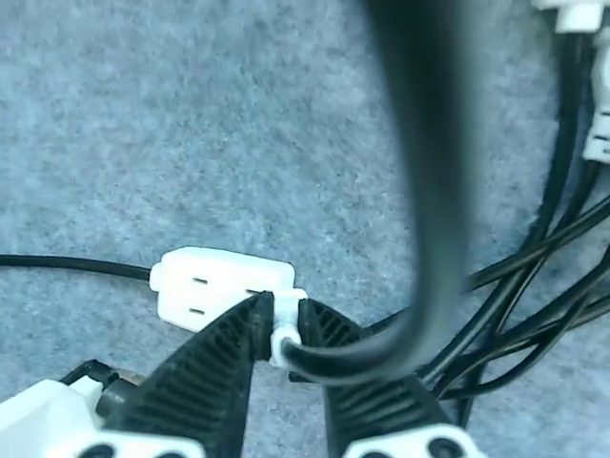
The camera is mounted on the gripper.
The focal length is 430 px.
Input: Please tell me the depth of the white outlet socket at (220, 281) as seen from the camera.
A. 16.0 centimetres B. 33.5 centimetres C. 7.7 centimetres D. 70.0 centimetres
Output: A.
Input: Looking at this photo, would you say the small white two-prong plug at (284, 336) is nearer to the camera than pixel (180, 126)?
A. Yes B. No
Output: A.
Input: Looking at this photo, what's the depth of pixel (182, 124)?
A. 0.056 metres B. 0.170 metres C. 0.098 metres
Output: B.
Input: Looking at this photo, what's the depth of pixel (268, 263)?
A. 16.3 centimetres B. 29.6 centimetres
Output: A.
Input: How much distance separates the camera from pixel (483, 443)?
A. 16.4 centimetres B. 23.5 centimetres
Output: A.
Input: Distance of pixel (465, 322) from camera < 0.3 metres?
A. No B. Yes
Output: B.
